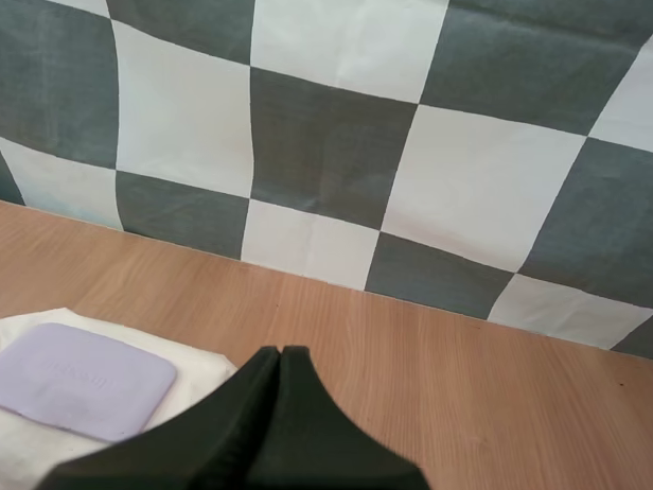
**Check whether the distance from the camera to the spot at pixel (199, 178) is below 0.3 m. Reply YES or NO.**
NO

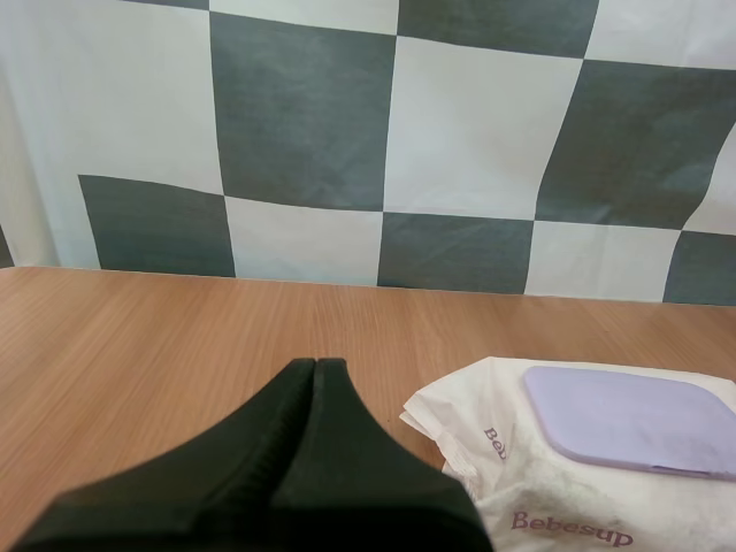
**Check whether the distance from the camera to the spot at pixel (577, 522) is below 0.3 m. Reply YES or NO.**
YES

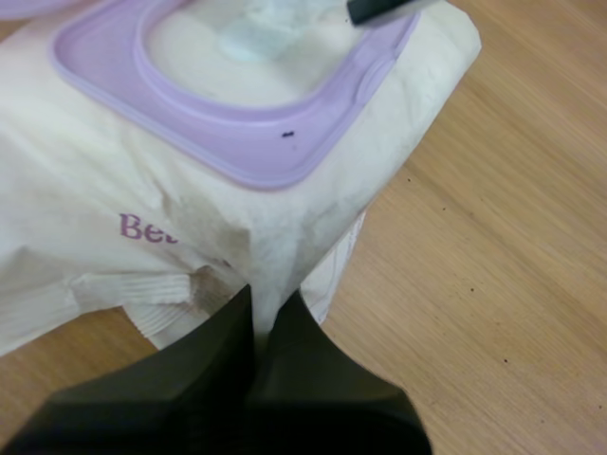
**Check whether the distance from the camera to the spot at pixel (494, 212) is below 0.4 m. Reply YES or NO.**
YES

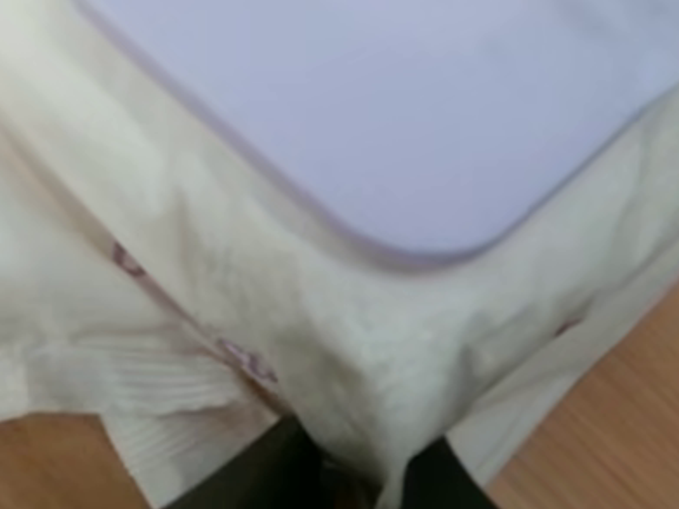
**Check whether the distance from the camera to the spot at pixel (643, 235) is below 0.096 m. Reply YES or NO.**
NO

